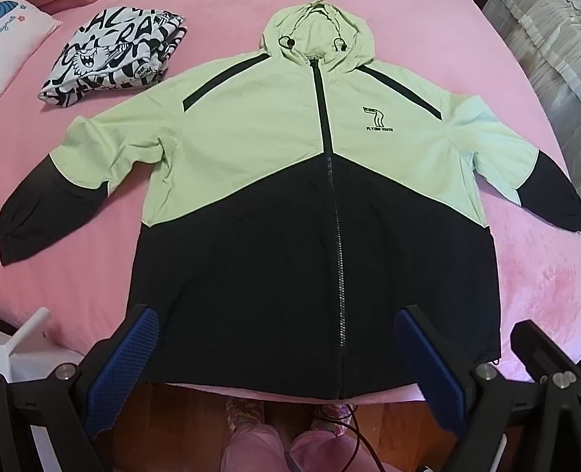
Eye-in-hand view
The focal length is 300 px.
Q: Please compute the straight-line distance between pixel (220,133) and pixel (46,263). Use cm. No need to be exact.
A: 43 centimeters.
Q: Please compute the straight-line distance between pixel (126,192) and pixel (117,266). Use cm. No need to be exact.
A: 14 centimeters.
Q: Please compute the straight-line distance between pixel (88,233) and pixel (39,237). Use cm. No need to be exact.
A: 13 centimeters.
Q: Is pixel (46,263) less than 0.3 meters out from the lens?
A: No.
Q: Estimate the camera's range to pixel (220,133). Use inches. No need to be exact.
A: 21 inches.
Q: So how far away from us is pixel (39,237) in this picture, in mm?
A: 440 millimeters.
